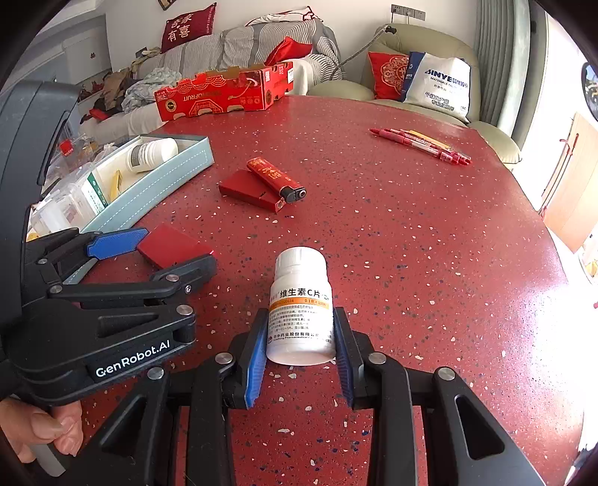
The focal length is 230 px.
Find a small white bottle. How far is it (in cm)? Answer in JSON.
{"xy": [299, 323], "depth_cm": 9.4}
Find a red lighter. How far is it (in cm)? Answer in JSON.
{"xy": [291, 191], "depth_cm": 17.3}
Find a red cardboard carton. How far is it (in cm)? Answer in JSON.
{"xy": [252, 88], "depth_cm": 36.0}
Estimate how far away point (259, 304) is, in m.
0.14
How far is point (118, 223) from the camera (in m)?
0.17
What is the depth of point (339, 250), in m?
0.16
